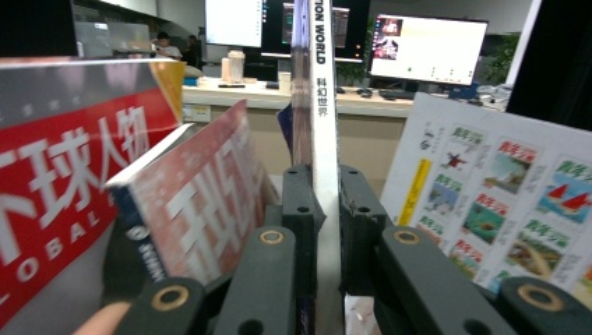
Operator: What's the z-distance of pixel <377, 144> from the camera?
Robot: 156.2 cm
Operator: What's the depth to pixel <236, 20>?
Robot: 363.5 cm
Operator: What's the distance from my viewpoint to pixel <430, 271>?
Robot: 6.1 cm
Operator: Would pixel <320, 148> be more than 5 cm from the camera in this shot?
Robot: yep
